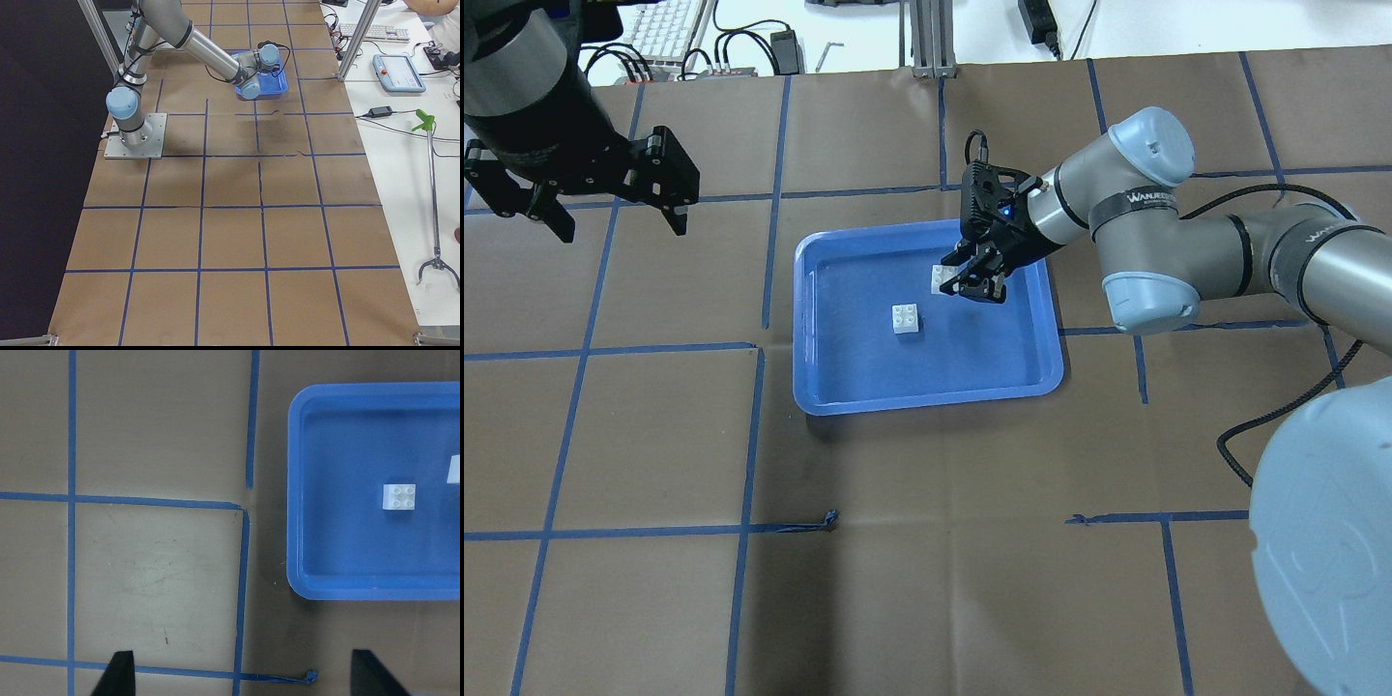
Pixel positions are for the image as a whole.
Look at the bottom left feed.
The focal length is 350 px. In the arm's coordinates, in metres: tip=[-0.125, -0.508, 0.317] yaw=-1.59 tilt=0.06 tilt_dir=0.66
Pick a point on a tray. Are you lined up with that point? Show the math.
Tray: at (368, 556)
Going straight down, the gripper lands at: (238, 553)
Error right in the picture ≈ 0.175 m
Error up in the picture ≈ -0.007 m
Picture right, in the arm's axes = (cos(yaw), sin(yaw)) = (cos(-1.59), sin(-1.59)) = (-0.019, -1.000)
Picture up, in the arm's axes = (-sin(yaw), cos(yaw)) = (1.000, -0.019)
Move = error right × picture right + error up × picture up = 0.175 × (-0.019, -1.000) + (-0.007) × (1.000, -0.019) = (-0.010, -0.175) m
Goal = tip + move = (-0.125, -0.508) + (-0.010, -0.175) = (-0.135, -0.683) m
Length of the move = √((-0.010)² + (-0.175)²) = 0.175 m
Lined up (within 0.02 m)? 0.175 ≥ 0.02, so no
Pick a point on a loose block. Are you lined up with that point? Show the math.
Loose block: at (399, 496)
Going straight down, the gripper lands at: (238, 553)
Error right in the picture ≈ 0.204 m
Error up in the picture ≈ 0.072 m
Picture right, in the arm's axes = (cos(yaw), sin(yaw)) = (cos(-1.59), sin(-1.59)) = (-0.019, -1.000)
Picture up, in the arm's axes = (-sin(yaw), cos(yaw)) = (1.000, -0.019)
Move = error right × picture right + error up × picture up = 0.204 × (-0.019, -1.000) + 0.072 × (1.000, -0.019) = (0.068, -0.205) m
Goal = tip + move = (-0.125, -0.508) + (0.068, -0.205) = (-0.057, -0.713) m
Length of the move = √(0.068² + (-0.205)²) = 0.216 m
Lined up (within 0.02 m)? 0.216 ≥ 0.02, so no
